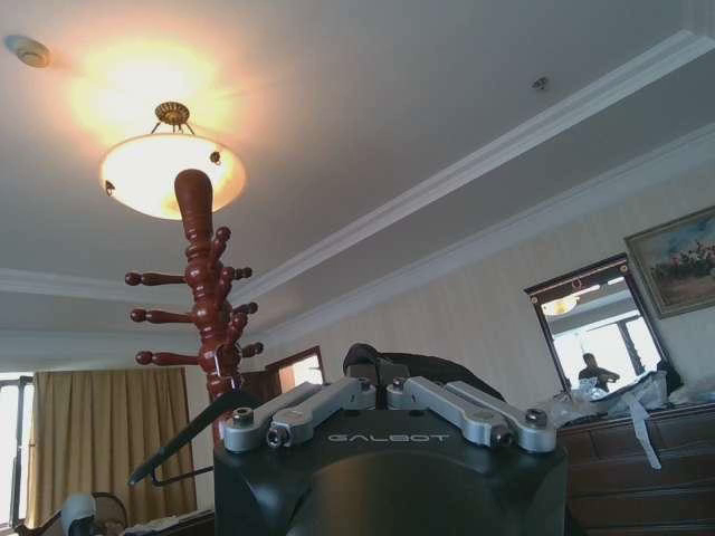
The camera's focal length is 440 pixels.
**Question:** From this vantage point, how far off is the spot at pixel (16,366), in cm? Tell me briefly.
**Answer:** The spot at pixel (16,366) sits 388.6 centimetres from the camera.

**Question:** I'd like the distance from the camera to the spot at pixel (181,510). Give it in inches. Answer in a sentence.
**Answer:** The z-distance from the camera to the spot at pixel (181,510) is 188.2 inches.

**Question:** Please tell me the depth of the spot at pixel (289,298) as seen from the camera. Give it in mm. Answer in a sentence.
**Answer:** The camera is separated from the spot at pixel (289,298) by 4442 millimetres.

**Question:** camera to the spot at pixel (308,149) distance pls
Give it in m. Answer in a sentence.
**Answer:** The distance between the lens and the spot at pixel (308,149) is 2.425 metres.

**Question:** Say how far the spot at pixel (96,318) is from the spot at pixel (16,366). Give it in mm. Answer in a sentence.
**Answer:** The Euclidean distance from the spot at pixel (96,318) to the spot at pixel (16,366) measures 905 millimetres.

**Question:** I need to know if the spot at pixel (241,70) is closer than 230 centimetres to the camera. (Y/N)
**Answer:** Y.

